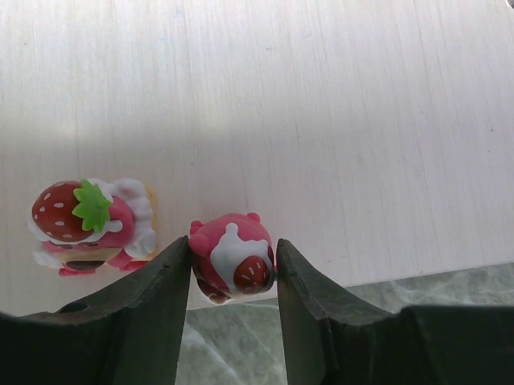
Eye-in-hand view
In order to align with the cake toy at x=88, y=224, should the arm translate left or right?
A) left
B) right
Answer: A
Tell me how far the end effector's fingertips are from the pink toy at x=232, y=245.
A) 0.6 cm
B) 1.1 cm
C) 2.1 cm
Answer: C
